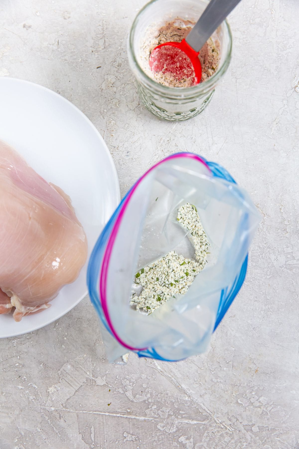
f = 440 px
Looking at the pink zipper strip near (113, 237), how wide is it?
0.3 centimetres.
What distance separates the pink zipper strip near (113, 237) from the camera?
29.7 centimetres.
